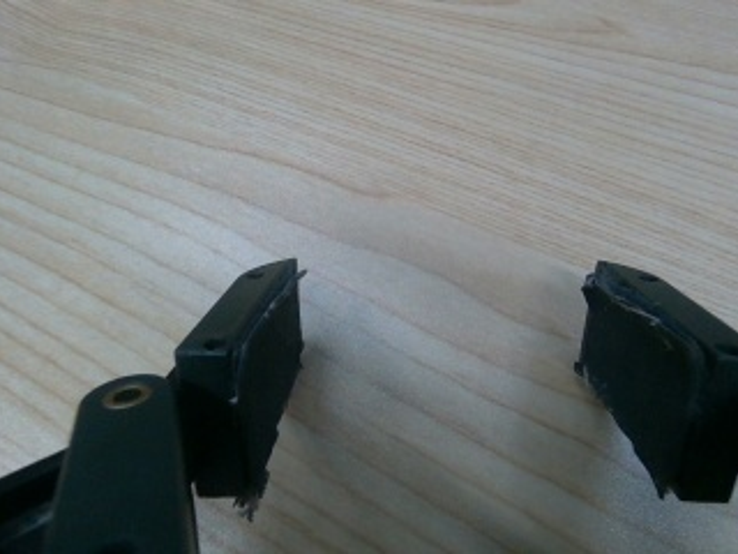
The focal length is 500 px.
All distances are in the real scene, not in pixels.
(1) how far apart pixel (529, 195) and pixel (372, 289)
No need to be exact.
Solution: approx. 5 centimetres
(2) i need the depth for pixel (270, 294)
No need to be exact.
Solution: approx. 8 centimetres
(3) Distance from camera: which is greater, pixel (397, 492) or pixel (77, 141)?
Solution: pixel (77, 141)
